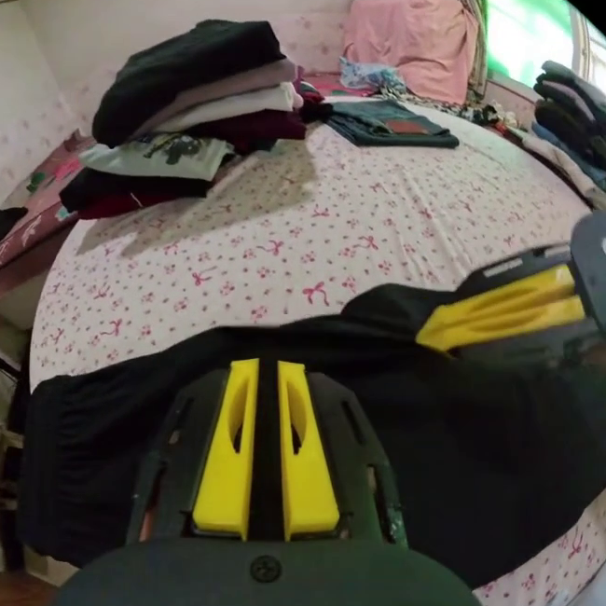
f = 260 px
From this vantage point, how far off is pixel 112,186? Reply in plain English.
About 412 millimetres.
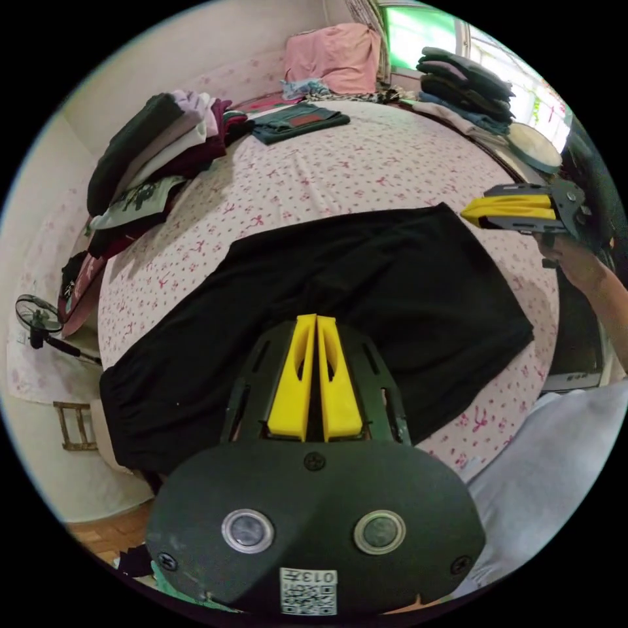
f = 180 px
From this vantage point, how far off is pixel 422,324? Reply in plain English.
About 209 millimetres.
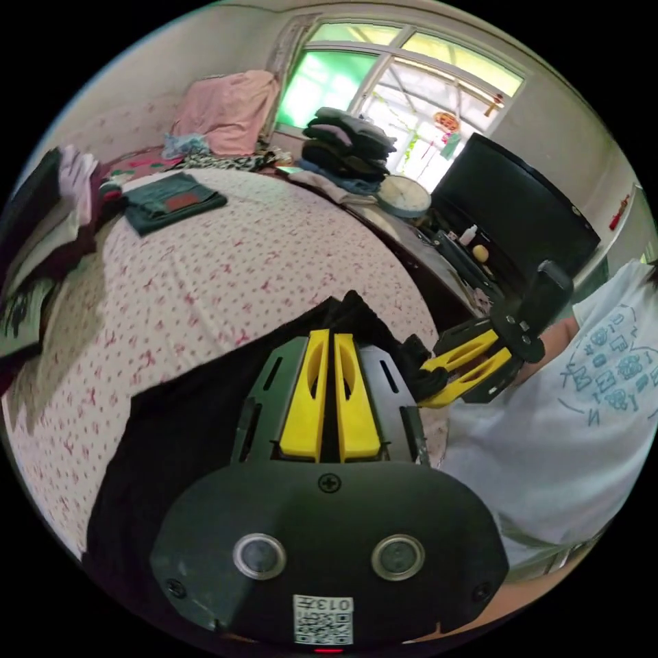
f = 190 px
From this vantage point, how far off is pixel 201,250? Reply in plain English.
About 360 millimetres.
